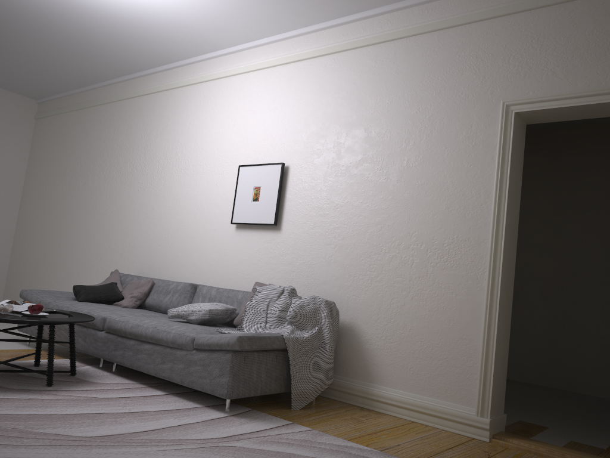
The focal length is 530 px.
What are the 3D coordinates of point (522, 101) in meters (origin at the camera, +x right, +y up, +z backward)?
(1.33, 0.87, -3.56)

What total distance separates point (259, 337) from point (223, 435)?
703 millimetres

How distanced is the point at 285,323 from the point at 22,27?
4.43 m

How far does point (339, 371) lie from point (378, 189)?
145cm

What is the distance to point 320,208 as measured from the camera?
4.50 meters

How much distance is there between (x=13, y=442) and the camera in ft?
7.69

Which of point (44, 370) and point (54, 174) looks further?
point (54, 174)

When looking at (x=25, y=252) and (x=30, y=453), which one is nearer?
(x=30, y=453)

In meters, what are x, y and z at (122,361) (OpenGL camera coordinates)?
(-1.51, -0.97, -3.91)

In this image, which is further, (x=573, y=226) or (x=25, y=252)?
(x=25, y=252)

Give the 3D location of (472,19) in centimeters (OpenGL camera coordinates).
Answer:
(108, 154, -388)

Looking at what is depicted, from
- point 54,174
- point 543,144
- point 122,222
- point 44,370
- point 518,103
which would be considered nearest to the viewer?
point 518,103

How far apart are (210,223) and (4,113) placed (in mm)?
4726

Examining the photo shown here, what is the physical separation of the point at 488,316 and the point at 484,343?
173 mm

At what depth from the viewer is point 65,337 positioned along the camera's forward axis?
14.6 feet

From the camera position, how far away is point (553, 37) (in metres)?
3.53

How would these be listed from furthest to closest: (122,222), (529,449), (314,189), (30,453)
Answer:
(122,222), (314,189), (529,449), (30,453)

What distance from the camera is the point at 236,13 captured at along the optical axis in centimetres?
477

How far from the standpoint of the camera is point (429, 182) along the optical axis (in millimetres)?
3910

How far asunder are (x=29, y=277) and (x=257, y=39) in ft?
16.1

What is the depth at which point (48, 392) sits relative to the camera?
3.26 meters

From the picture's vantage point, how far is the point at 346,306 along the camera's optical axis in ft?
13.7

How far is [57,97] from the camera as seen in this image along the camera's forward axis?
779 cm
